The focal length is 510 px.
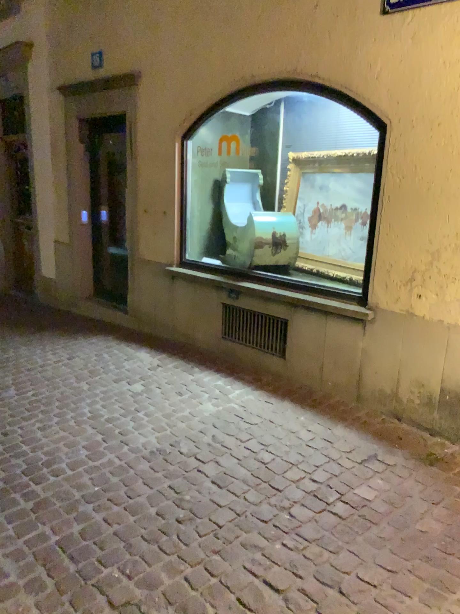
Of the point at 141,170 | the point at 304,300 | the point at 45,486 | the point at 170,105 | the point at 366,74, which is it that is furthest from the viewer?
the point at 141,170

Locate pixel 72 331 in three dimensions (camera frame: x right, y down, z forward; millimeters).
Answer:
(-1533, 299, 4980)

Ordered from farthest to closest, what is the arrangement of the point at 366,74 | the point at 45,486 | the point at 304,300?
the point at 304,300, the point at 366,74, the point at 45,486

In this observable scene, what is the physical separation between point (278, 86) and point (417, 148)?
1.14 m

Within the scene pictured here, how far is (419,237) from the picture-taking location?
295cm

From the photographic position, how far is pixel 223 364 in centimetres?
400

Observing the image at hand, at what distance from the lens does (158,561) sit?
1958 millimetres

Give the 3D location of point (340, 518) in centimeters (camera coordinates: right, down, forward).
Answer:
(48, 94, 221)

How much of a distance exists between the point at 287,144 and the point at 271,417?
9.02ft

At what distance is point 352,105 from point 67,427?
102 inches

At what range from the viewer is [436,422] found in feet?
9.89

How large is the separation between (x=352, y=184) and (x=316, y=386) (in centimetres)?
142

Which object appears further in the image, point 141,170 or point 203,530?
point 141,170

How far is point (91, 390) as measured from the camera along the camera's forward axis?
3.55 meters

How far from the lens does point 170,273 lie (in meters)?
4.56

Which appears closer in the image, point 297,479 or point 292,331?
point 297,479

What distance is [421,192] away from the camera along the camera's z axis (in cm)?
291

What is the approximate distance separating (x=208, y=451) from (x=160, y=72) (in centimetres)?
318

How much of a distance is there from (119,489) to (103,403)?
3.30 feet

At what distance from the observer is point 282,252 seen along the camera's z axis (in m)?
4.12

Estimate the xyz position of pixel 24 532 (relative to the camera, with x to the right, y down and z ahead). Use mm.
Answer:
(-858, 971, 2137)

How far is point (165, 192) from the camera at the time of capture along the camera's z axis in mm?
4441

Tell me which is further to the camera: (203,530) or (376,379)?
(376,379)
